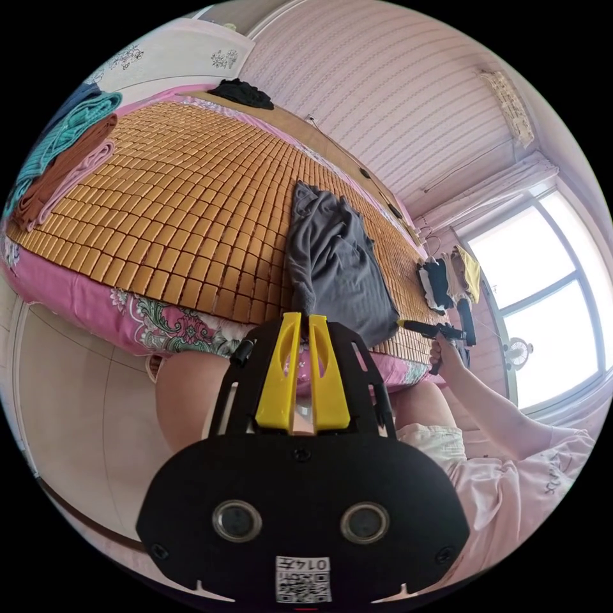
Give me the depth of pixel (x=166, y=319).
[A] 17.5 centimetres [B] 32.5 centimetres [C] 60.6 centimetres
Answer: A
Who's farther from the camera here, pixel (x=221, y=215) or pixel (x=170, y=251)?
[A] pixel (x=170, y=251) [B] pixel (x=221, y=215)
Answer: B
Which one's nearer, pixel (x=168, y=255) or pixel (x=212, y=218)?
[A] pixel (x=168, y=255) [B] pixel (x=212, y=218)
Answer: A
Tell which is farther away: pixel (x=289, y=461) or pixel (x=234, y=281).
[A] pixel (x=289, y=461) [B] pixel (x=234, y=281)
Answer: B
